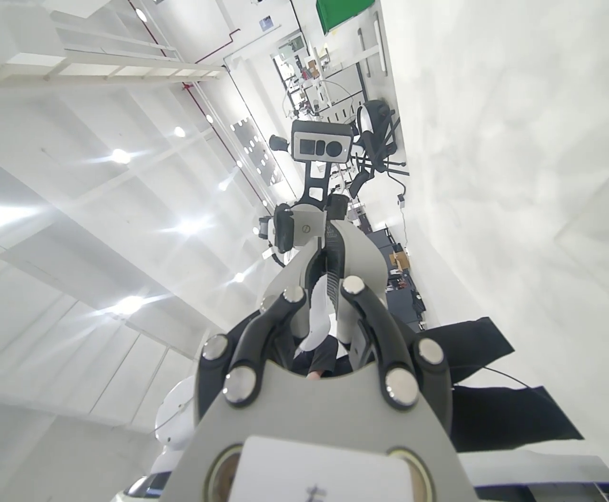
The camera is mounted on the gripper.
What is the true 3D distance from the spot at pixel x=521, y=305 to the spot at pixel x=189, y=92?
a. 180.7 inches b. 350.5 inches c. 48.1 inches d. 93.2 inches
b.
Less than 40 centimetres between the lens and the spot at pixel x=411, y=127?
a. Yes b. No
a.
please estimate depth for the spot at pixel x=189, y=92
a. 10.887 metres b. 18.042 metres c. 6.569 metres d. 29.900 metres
c.
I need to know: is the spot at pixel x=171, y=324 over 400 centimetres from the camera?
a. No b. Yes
b.
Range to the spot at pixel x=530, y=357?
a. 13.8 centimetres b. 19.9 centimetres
b.
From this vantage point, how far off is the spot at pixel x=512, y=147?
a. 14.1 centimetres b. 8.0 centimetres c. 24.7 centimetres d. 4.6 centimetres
a.
